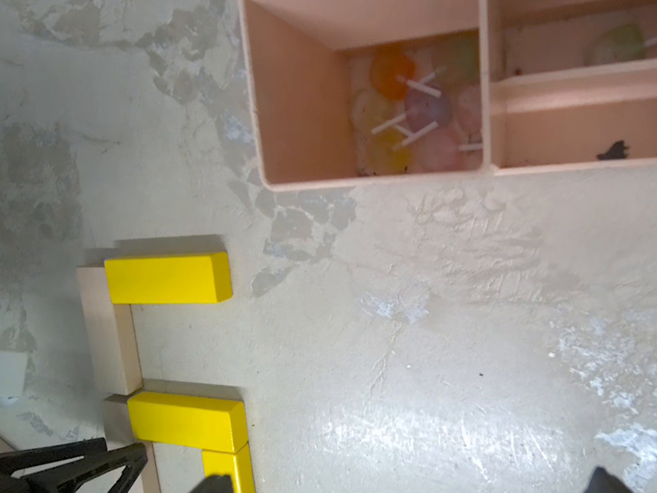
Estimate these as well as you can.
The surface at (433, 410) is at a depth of 24.6cm.
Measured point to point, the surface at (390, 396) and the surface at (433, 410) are 2.8cm apart.
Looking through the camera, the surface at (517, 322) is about 21.6cm away.
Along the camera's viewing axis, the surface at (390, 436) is 26.2cm out.
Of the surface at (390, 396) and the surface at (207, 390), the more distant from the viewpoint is the surface at (207, 390).
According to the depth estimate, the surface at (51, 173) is 36.4cm from the camera.
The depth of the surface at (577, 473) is 21.0cm.
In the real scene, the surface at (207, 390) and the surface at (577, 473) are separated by 25.5cm, point to point.
